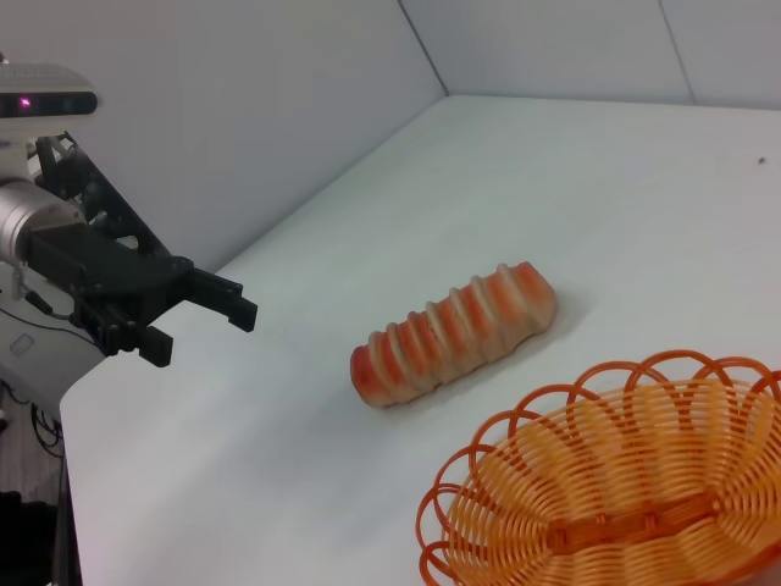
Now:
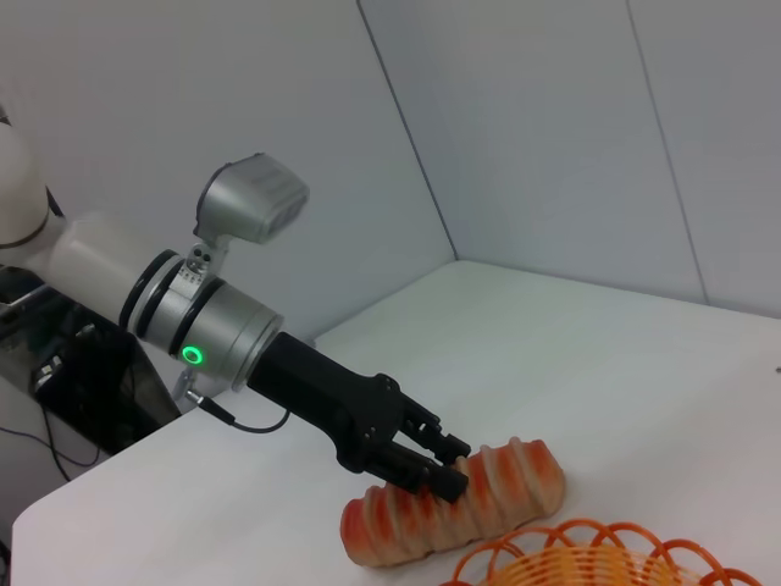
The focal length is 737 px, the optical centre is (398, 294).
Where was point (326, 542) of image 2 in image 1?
[345, 387]
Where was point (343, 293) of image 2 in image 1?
[336, 149]
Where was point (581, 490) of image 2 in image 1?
[574, 306]
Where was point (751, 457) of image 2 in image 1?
[735, 251]
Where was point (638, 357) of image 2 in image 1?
[628, 169]
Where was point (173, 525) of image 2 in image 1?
[208, 391]
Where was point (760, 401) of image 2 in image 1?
[746, 195]
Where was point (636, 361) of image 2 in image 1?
[625, 174]
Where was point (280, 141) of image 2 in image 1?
out of view
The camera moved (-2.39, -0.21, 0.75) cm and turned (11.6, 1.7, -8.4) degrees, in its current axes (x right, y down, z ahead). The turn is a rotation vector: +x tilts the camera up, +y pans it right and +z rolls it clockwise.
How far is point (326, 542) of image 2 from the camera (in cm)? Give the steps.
Match in image 1: (345, 387)
Lens distortion: small
Corrected for the turn = (345, 387) rotated by (-11.6, -1.7, 8.4) degrees = (295, 534)
Shift in x = 295 - 326 = -31 px
Pixels from centre = 295 - 398 = -103 px
Depth = (focal length * move right - pixels from centre * move ahead) / shift = (737 * (-2.39) - (-103) * 0.75) / (-31) = (-1761.43 - (-77.25)) / (-31) = -1684.18 / (-31) = 54.3 cm
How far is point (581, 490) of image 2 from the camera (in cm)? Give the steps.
Match in image 1: (574, 306)
Lens distortion: small
Corrected for the turn = (574, 306) rotated by (-11.6, -1.7, 8.4) degrees = (541, 482)
Shift in x = 541 - 581 = -40 px
Pixels from centre = 541 - 398 = 143 px
Depth = (focal length * move right - pixels from centre * move ahead) / shift = (737 * (-2.39) - 143 * 0.75) / (-40) = (-1761.43 - 107.25) / (-40) = -1868.68 / (-40) = 46.7 cm
